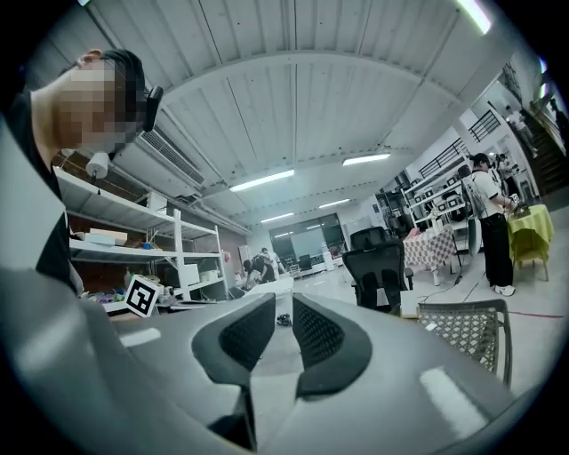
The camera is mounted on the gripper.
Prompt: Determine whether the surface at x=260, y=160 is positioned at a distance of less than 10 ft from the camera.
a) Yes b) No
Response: a) Yes

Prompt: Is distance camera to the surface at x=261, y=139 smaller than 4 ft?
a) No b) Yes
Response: a) No

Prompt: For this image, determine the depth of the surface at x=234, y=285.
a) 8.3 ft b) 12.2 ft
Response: a) 8.3 ft

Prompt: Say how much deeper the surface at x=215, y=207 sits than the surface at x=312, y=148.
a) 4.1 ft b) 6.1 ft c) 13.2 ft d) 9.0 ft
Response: a) 4.1 ft

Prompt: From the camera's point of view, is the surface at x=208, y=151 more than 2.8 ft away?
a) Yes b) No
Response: a) Yes

